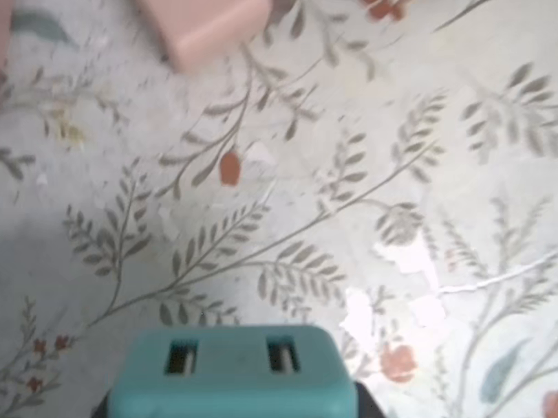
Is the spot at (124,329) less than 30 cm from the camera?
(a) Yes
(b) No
(a)

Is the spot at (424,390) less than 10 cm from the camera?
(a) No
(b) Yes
(a)

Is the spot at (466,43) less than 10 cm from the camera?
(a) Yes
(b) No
(b)

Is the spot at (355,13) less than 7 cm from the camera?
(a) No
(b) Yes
(a)

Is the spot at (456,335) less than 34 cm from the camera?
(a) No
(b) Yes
(b)

